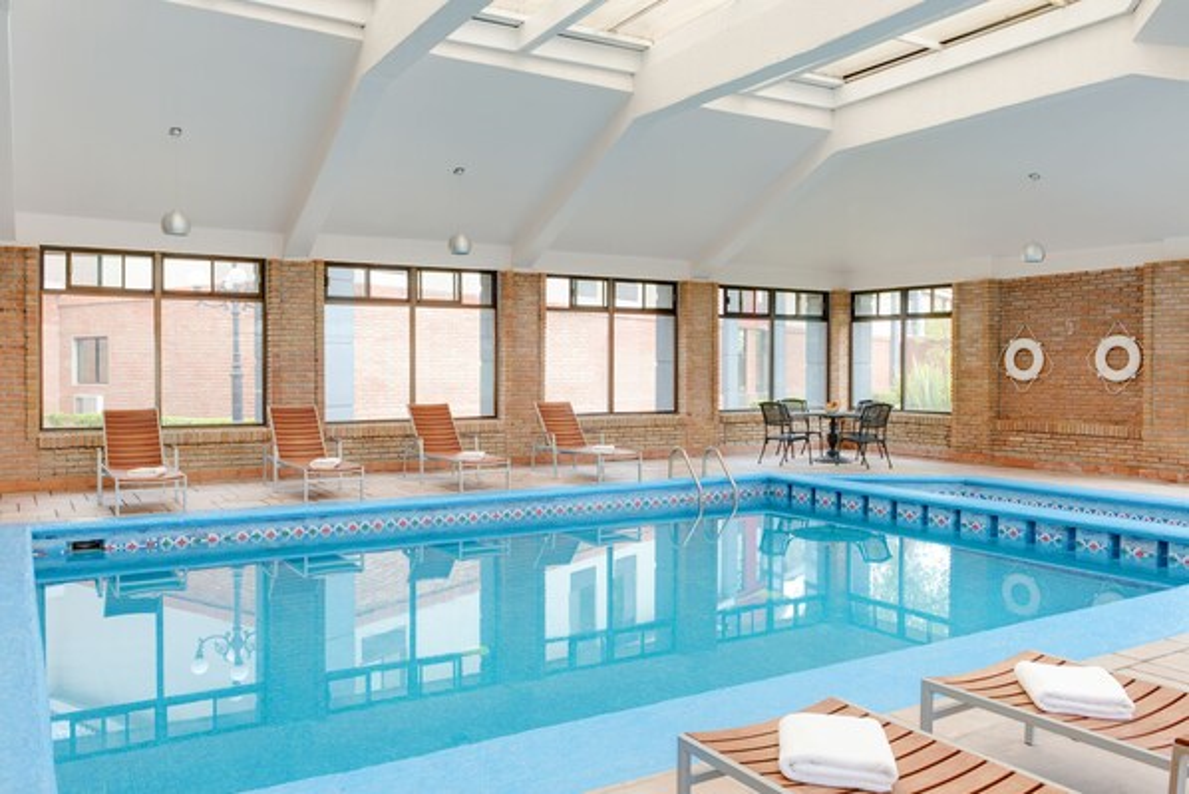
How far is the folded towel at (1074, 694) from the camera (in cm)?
286.3
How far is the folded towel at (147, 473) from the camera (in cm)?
851.6
